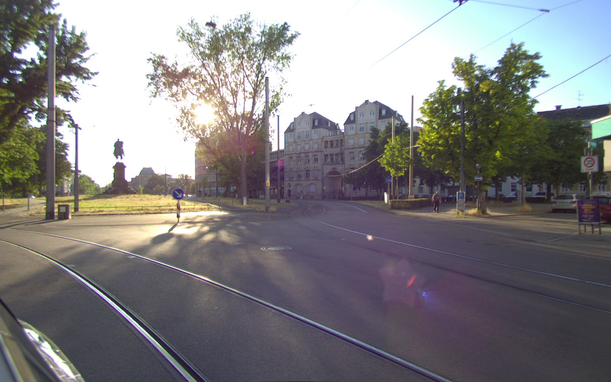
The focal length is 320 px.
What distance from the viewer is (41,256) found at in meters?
7.50

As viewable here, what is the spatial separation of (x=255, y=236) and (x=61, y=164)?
7777 centimetres

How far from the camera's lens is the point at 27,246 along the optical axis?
28.8ft

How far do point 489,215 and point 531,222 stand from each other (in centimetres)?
518

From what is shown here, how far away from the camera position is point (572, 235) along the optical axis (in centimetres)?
1100

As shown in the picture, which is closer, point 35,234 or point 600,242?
point 600,242

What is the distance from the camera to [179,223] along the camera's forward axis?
1605cm

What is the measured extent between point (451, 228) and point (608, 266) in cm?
697

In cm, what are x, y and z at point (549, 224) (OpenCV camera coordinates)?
(1128, 153, 1441)

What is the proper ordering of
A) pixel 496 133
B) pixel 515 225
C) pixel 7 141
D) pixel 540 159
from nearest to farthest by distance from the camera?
1. pixel 515 225
2. pixel 496 133
3. pixel 7 141
4. pixel 540 159

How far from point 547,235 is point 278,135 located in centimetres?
3438

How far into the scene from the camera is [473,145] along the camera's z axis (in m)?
22.4

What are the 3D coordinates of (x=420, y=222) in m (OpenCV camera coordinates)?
(5.94, 1.58, 15.78)

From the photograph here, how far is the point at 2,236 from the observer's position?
11296mm

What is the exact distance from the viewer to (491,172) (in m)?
22.4

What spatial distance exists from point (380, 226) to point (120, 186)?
194ft

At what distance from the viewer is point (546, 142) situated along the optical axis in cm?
2746

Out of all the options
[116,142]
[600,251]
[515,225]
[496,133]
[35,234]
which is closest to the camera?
[600,251]

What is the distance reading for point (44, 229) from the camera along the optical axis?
1315 centimetres

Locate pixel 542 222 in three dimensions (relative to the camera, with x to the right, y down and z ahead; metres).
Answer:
(12.06, 1.57, 15.85)

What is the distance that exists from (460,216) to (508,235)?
9.37m

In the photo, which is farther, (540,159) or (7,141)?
(540,159)

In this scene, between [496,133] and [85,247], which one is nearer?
[85,247]
